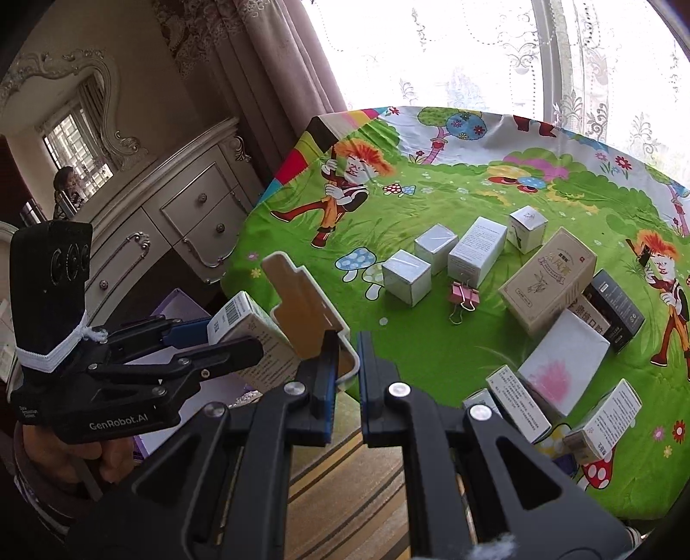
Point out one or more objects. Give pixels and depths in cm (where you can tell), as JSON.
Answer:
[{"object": "binder clip", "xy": [464, 297], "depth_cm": 24.7}, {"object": "wooden board", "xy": [302, 310]}, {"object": "dresser", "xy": [173, 223], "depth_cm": 58.7}]

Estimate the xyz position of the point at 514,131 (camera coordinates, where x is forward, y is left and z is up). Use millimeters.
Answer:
(447, -366, 301)

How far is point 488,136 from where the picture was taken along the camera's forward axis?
485mm

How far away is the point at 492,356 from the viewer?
222 mm

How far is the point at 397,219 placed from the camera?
400 mm

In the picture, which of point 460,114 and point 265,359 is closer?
point 265,359

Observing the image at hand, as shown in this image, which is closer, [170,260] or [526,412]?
[526,412]

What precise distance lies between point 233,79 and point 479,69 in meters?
0.65

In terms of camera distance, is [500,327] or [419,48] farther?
[419,48]

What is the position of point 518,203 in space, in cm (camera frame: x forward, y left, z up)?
(35.5, -27.1, 10.2)

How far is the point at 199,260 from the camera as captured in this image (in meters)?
0.69

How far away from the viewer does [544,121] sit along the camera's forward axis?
0.44 meters

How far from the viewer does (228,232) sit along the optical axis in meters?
0.74

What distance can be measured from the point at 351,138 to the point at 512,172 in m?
0.33

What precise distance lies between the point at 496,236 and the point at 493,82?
19.66 inches

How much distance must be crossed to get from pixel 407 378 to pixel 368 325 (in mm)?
76

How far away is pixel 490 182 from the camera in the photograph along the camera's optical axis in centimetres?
41.1

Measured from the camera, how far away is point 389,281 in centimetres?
29.4
